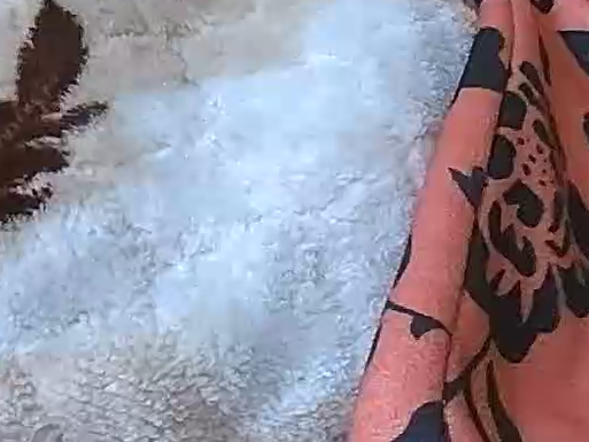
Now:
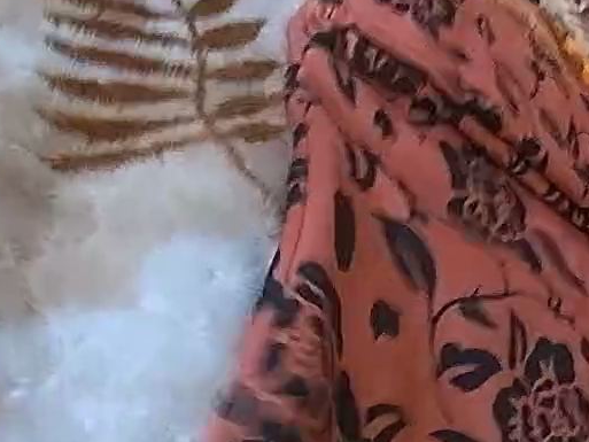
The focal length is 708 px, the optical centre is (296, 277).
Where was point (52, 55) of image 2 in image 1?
out of view
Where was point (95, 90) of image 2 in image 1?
out of view
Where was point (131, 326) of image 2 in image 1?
[294, 85]
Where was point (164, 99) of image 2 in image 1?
out of view
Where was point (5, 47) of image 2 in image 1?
out of view
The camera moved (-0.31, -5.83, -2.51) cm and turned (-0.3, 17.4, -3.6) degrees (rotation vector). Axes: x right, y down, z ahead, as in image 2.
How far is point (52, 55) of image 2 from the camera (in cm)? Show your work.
Same point in image 1: out of view, so can't triangulate
Depth by eye ≈ 21.0 cm
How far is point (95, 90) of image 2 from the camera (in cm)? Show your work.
Same point in image 1: out of view, so can't triangulate
Depth by eye ≈ 21.3 cm
